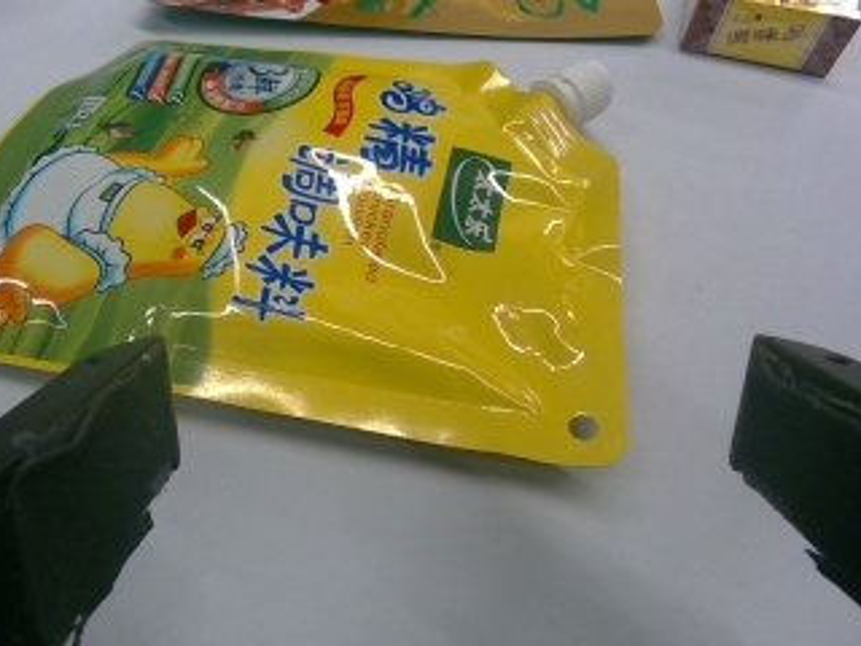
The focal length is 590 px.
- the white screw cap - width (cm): 2
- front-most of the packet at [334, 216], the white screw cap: packet
